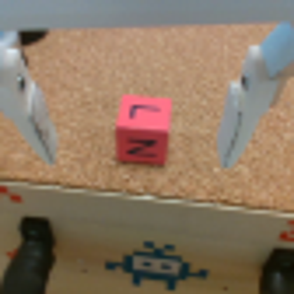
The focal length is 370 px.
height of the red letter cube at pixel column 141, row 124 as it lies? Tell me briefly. It stands 3.7 centimeters high.
